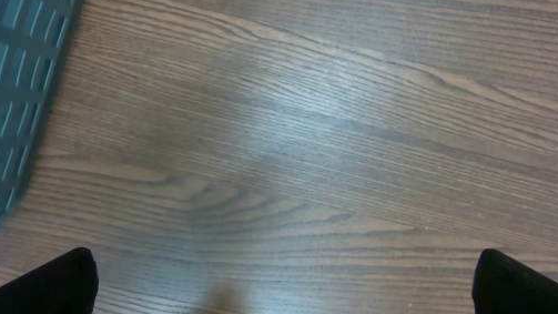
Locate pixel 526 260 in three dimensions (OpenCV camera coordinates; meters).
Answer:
(0.265, 0.110, 0.386)

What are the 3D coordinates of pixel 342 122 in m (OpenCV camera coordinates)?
(0.062, -0.034, 0.355)

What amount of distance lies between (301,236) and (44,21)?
282mm

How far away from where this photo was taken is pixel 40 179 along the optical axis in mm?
335

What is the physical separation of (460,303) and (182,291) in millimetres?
289

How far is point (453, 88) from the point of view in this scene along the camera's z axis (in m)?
0.363

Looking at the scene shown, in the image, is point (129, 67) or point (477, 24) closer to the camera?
point (129, 67)

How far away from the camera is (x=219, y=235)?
1.162 ft

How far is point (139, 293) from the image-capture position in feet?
1.157

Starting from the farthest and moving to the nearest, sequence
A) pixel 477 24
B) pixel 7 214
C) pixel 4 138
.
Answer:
pixel 477 24 → pixel 7 214 → pixel 4 138

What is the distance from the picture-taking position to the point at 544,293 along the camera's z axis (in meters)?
0.070

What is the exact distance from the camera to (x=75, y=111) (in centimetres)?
33.2

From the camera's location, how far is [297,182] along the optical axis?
14.04 inches

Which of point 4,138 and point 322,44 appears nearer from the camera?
point 4,138

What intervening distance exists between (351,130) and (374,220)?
94mm

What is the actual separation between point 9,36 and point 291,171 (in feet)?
0.794

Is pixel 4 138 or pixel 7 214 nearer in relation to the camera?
pixel 4 138

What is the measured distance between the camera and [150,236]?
1.144 feet

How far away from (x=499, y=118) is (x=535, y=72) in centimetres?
6.2

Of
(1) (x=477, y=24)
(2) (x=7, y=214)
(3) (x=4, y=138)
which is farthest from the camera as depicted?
(1) (x=477, y=24)

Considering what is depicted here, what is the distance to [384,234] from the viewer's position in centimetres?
36.9

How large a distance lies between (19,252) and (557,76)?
0.566 metres

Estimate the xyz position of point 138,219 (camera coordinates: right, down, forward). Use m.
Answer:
(-0.135, 0.059, 0.346)
